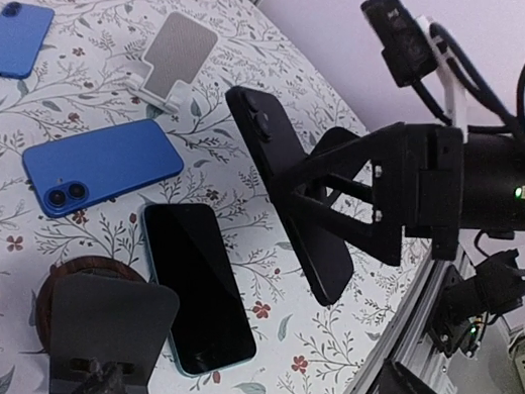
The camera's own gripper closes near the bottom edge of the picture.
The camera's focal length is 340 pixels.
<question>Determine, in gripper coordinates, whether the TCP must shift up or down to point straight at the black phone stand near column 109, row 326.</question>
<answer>down</answer>
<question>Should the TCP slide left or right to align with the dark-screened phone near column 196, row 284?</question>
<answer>left</answer>
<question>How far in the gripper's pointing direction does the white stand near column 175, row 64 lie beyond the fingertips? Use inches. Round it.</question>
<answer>12 in</answer>
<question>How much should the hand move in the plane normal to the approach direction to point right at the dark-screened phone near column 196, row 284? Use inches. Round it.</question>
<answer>left: 2 in and down: 3 in</answer>
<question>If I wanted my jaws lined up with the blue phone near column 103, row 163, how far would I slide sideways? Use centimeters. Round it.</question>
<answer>left: 13 cm</answer>
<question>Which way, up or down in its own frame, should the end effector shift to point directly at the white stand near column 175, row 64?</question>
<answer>up</answer>
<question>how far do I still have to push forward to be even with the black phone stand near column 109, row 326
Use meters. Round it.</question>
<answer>0.06 m</answer>
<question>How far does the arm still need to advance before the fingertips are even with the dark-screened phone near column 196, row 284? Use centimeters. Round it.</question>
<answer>16 cm</answer>
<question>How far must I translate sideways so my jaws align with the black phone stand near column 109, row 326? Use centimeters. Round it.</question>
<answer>left: 8 cm</answer>
